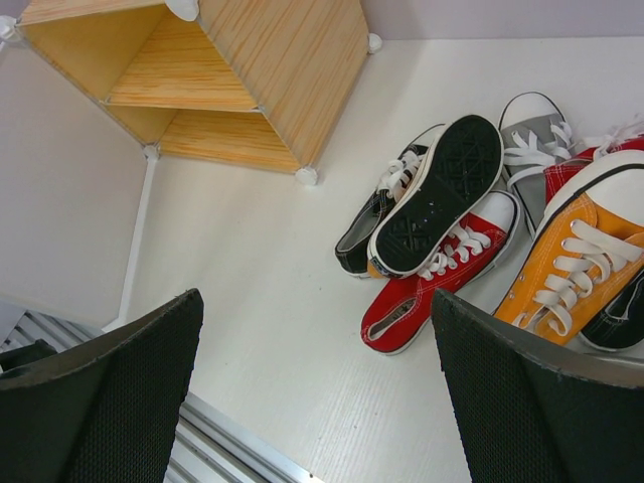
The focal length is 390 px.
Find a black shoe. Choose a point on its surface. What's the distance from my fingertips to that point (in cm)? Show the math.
Where the fingertips would meet: pixel (314, 297), depth ≈ 14.9 cm
Black shoe: pixel (461, 166), depth ≈ 46.4 cm
Forward = object depth - fingertip depth = 46.4 - 14.9 = 31.5 cm
Right of the fingertips ≈ 16.9 cm
Down from the fingertips ≈ -11.1 cm
Distance = √(forward² + right² + down²) = √(31.5² + 16.9² + (-11.1)²) = 37.4 cm
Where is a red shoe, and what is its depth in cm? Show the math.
Position in the image: (473, 249)
Edge pixels: (365, 343), (519, 202)
Size in the image = √((519 - 365)² + (343 - 202)²) = 209 px
Actual size ≈ 24.4 cm
Distance = focal length · actual size / size in the image = 390 · 24.4 / 209 = 45.5 cm
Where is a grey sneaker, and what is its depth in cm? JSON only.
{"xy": [535, 130], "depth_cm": 48.1}
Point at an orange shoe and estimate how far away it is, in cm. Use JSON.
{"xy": [587, 252], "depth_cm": 30.7}
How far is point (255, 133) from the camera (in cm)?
73.6
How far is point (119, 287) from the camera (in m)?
0.728
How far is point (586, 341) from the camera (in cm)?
38.4
